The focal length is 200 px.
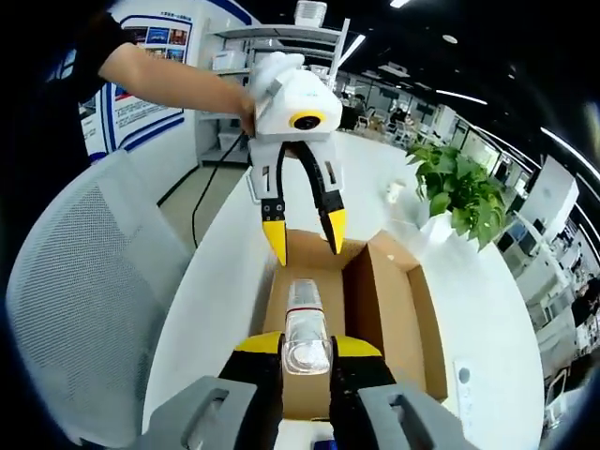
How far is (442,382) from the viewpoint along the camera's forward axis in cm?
21.5

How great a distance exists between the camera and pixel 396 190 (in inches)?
25.13

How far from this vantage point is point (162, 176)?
1.483m

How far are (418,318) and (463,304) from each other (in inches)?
8.23

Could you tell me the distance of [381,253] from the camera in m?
0.366

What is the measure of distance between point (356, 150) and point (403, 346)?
1116 millimetres

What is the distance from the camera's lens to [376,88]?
4416 millimetres

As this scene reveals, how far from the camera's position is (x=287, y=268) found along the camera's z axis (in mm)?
393

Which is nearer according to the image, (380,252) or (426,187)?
(380,252)

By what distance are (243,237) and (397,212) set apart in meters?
0.509

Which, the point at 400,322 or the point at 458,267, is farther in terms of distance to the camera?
the point at 458,267

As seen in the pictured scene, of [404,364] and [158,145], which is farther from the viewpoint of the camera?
[158,145]

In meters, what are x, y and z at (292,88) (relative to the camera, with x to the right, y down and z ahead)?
(-0.013, -0.122, 0.122)

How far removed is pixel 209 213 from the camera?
64.37 inches

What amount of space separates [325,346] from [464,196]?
1.775 feet

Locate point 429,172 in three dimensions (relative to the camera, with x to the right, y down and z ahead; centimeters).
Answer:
(34.9, -19.9, 46.7)

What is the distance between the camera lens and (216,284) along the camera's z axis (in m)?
0.340

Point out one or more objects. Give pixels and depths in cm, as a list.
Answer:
- tube (305, 323): 11.6 cm
- box (384, 300): 28.1 cm
